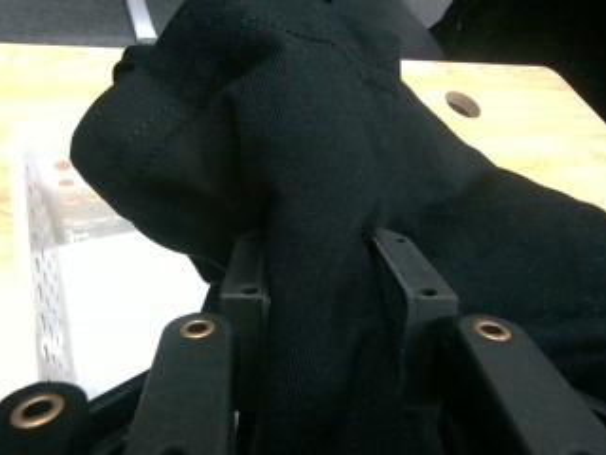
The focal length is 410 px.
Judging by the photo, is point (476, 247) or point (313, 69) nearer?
point (313, 69)

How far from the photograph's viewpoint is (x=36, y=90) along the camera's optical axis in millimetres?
340

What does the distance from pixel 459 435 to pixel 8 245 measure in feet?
0.98

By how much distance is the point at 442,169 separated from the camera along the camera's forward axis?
0.508 ft

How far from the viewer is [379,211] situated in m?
0.12

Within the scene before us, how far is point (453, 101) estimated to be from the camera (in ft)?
1.74

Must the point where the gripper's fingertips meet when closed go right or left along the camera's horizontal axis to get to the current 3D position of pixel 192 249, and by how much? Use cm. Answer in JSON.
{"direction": "left", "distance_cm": 3.5}

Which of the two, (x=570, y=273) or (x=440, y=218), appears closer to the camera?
(x=570, y=273)

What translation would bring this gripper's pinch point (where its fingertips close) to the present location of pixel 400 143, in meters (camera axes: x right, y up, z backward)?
(0.031, 0.037, -0.031)

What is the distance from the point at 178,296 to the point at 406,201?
19.4cm

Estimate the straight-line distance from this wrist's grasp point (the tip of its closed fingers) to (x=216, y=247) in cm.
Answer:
2.8

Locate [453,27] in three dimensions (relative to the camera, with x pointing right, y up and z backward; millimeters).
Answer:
(401, 535, -1120)

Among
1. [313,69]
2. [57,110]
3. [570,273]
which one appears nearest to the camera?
[313,69]

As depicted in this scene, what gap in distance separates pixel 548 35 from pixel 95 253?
1.40 metres

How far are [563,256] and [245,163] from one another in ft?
0.33

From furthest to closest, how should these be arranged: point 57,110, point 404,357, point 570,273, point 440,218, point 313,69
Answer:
point 57,110 → point 440,218 → point 570,273 → point 313,69 → point 404,357

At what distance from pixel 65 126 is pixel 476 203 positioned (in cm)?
22.3

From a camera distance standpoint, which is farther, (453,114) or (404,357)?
(453,114)

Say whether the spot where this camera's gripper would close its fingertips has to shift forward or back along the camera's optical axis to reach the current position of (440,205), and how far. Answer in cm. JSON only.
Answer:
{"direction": "forward", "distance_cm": 3.6}

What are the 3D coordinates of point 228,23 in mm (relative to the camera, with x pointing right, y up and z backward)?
(-17, 47, -94)

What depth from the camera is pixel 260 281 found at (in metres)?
0.08

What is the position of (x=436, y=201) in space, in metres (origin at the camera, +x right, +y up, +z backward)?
(0.047, 0.009, -0.150)

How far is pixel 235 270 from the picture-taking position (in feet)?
0.27

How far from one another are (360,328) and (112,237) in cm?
25.5

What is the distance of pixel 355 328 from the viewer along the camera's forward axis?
8.2 cm

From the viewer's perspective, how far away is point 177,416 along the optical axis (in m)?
0.05

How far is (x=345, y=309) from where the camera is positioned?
0.08 m
